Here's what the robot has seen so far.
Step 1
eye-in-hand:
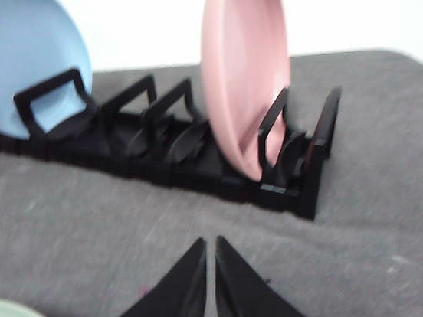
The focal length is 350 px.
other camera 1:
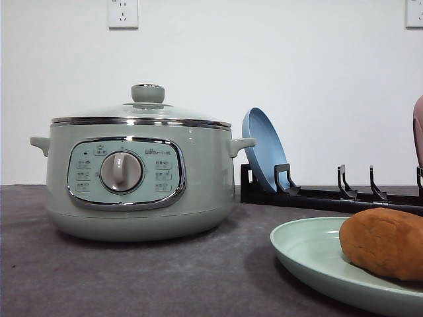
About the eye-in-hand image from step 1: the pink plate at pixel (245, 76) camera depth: 0.356 m.
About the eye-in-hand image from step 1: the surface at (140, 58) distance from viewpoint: 0.700 m.
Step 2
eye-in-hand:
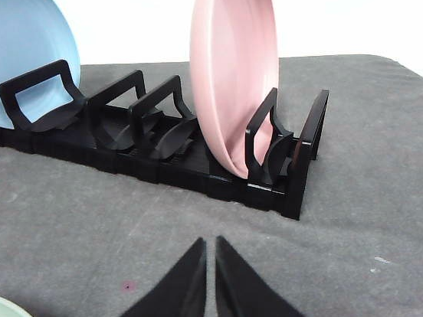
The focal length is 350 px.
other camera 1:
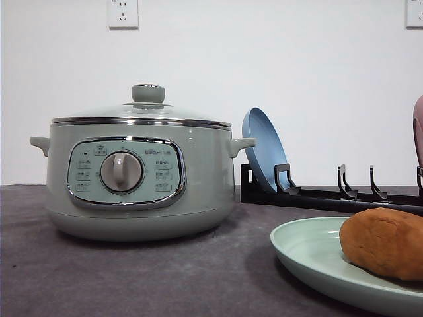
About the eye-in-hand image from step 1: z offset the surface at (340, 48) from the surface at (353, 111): 0.226 m.
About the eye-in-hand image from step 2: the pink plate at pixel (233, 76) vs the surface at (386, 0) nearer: The pink plate at pixel (233, 76).
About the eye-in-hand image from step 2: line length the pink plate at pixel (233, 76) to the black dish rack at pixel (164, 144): 0.102 m.
